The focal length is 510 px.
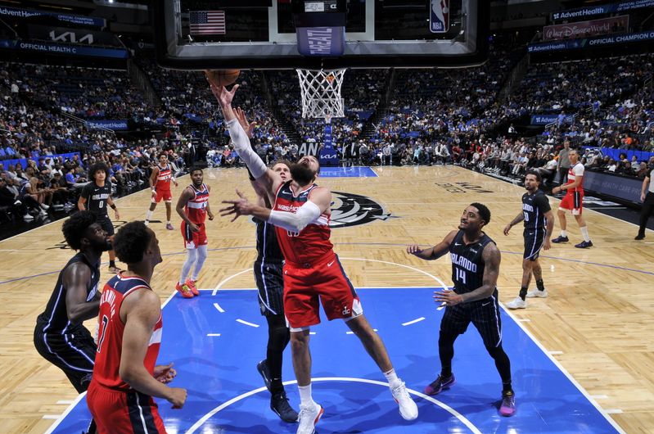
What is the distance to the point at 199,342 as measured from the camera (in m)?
5.37

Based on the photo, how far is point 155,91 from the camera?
3700 cm

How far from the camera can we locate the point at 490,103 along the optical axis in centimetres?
3483

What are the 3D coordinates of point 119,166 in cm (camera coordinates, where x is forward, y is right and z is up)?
(1887, -771, 187)

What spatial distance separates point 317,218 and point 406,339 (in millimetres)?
2501

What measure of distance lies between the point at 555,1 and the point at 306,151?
2185cm

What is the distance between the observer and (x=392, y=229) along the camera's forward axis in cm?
1113

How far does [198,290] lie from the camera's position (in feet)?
23.3

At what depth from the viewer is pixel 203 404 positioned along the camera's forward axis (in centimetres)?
419

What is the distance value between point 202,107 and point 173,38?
31775 mm

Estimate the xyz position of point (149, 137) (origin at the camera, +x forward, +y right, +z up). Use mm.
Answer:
(29573, -10324, 4592)

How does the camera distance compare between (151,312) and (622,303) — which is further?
(622,303)

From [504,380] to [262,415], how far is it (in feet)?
6.38

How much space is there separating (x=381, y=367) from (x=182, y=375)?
1.94 meters

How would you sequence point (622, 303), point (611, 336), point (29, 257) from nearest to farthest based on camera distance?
point (611, 336) → point (622, 303) → point (29, 257)

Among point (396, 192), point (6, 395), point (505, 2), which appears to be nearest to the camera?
point (6, 395)

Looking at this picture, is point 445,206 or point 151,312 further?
point 445,206

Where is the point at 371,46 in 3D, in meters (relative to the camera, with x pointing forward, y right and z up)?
(4.75, 0.41, 1.59)

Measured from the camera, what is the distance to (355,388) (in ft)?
14.5

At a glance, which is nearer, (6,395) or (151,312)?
(151,312)

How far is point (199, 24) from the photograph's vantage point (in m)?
4.70

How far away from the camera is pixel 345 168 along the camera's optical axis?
26159mm

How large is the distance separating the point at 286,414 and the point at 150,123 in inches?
1135
